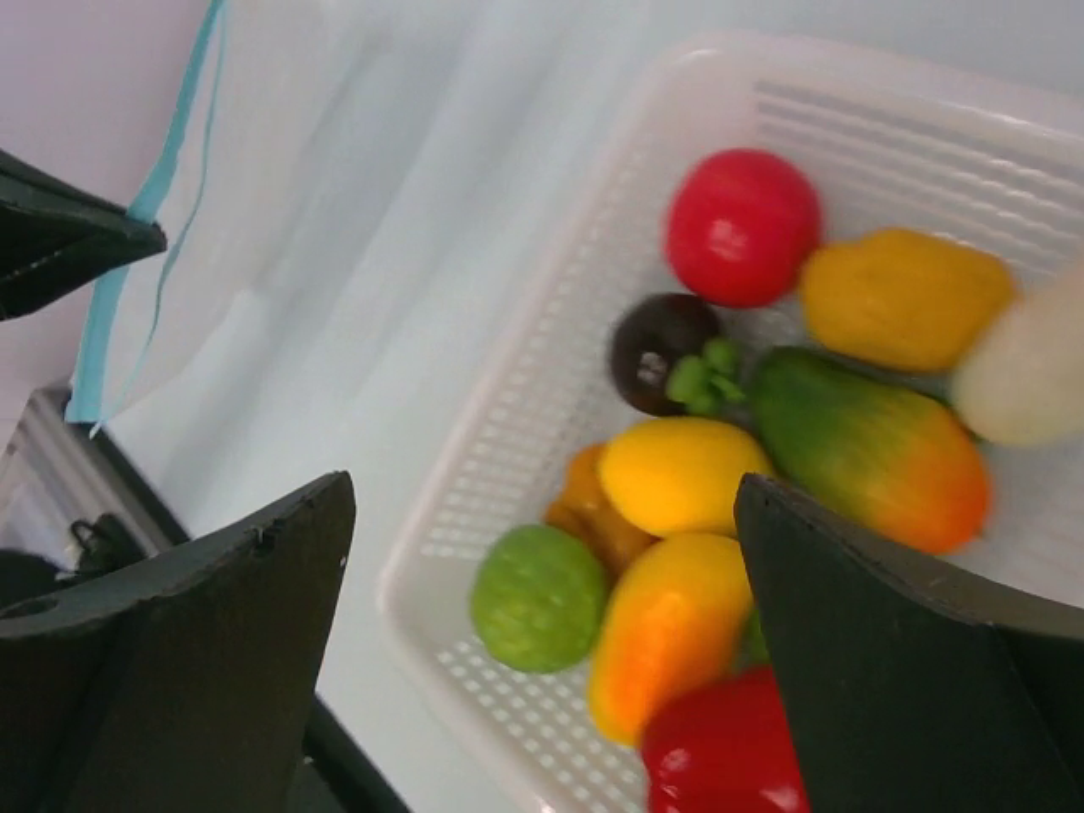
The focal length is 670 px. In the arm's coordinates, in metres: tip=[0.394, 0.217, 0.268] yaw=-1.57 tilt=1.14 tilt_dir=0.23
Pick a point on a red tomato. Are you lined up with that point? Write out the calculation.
Red tomato: at (741, 226)
Going straight down, the gripper lands at: (726, 506)
Gap right in the picture ~ 0.018 m
Gap up in the picture ~ 0.129 m
Picture right, in the arm's axes = (cos(yaw), sin(yaw)) = (cos(-1.57), sin(-1.57)) = (0.001, -1.000)
Picture up, in the arm's axes = (-sin(yaw), cos(yaw)) = (1.000, 0.001)
Move = gap right * picture right + gap up * picture up = 0.018 * (0.001, -1.000) + 0.129 * (1.000, 0.001) = (0.129, -0.018) m
Target = tip + move = (0.394, 0.217) + (0.129, -0.018) = (0.523, 0.199) m
Distance to move = sqrt(0.129**2 + (-0.018)**2) = 0.130 m
Lined up (within 0.02 m)? 0.130 >= 0.02, so no
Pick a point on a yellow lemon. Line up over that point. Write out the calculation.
Yellow lemon: at (681, 476)
Going straight down, the gripper lands at: (726, 506)
Gap right in the picture ~ -0.019 m
Gap up in the picture ~ 0.015 m
Picture right, in the arm's axes = (cos(yaw), sin(yaw)) = (cos(-1.57), sin(-1.57)) = (0.001, -1.000)
Picture up, in the arm's axes = (-sin(yaw), cos(yaw)) = (1.000, 0.001)
Move = gap right * picture right + gap up * picture up = -0.019 * (0.001, -1.000) + 0.015 * (1.000, 0.001) = (0.015, 0.019) m
Target = tip + move = (0.394, 0.217) + (0.015, 0.019) = (0.409, 0.236) m
Distance to move = sqrt(0.015**2 + 0.019**2) = 0.024 m
Lined up before the move (within 0.02 m)? 0.024 >= 0.02, so no
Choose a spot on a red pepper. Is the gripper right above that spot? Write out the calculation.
Red pepper: at (727, 746)
Going straight down, the gripper lands at: (726, 506)
Gap right in the picture ~ 0.006 m
Gap up in the picture ~ -0.092 m
Picture right, in the arm's axes = (cos(yaw), sin(yaw)) = (cos(-1.57), sin(-1.57)) = (0.001, -1.000)
Picture up, in the arm's axes = (-sin(yaw), cos(yaw)) = (1.000, 0.001)
Move = gap right * picture right + gap up * picture up = 0.006 * (0.001, -1.000) + (-0.092) * (1.000, 0.001) = (-0.092, -0.006) m
Target = tip + move = (0.394, 0.217) + (-0.092, -0.006) = (0.302, 0.211) m
Distance to move = sqrt((-0.092)**2 + (-0.006)**2) = 0.092 m
Lined up (within 0.02 m)? 0.092 >= 0.02, so no
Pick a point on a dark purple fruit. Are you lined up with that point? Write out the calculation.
Dark purple fruit: at (661, 348)
Going straight down, the gripper lands at: (726, 506)
Gap right in the picture ~ -0.028 m
Gap up in the picture ~ 0.080 m
Picture right, in the arm's axes = (cos(yaw), sin(yaw)) = (cos(-1.57), sin(-1.57)) = (0.001, -1.000)
Picture up, in the arm's axes = (-sin(yaw), cos(yaw)) = (1.000, 0.001)
Move = gap right * picture right + gap up * picture up = -0.028 * (0.001, -1.000) + 0.080 * (1.000, 0.001) = (0.080, 0.028) m
Target = tip + move = (0.394, 0.217) + (0.080, 0.028) = (0.474, 0.245) m
Distance to move = sqrt(0.080**2 + 0.028**2) = 0.085 m
Lined up (within 0.02 m)? 0.085 >= 0.02, so no
